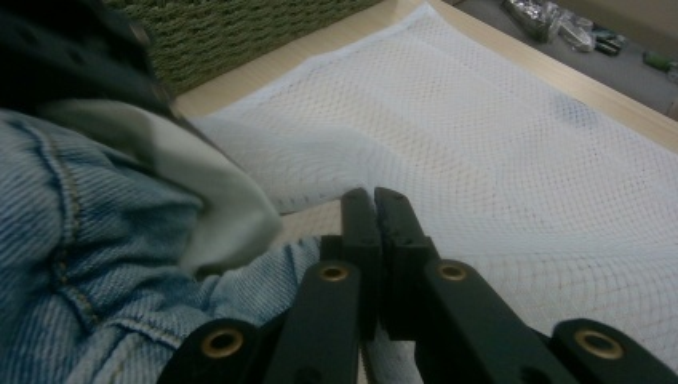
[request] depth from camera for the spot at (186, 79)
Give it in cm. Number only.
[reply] 28.5
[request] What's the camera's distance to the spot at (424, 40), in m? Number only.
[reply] 0.377
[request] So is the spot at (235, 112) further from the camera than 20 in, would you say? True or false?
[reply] false
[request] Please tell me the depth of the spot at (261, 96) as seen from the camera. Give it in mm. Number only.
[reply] 295
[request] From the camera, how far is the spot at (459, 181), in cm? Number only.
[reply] 26.8
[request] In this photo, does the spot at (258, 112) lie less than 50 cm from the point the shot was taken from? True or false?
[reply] true
